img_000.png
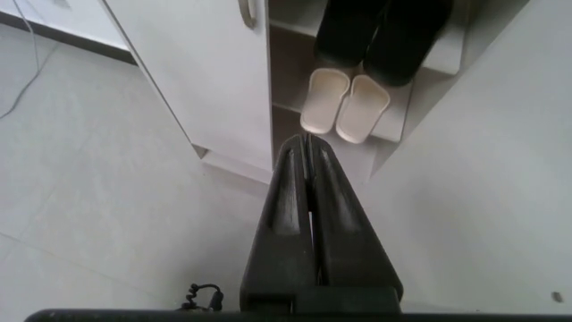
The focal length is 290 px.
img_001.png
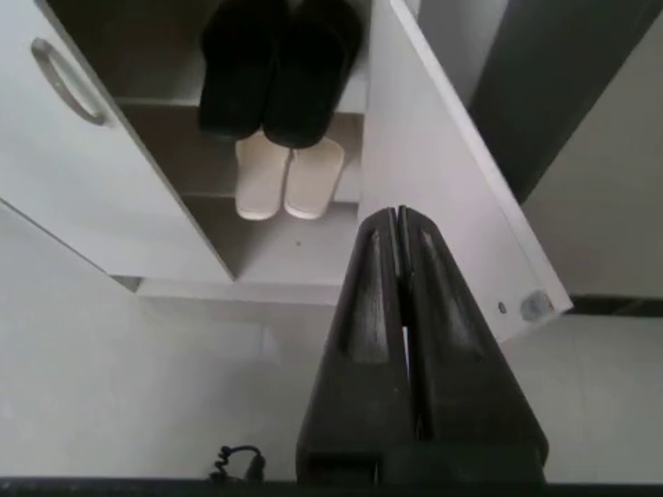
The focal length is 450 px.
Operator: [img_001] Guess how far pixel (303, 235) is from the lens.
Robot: 103.5 cm.
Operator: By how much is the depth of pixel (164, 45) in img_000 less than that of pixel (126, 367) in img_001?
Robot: 62.3 cm.
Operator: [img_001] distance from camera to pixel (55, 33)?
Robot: 39.1 cm.
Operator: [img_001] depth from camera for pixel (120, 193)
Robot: 60.3 cm.
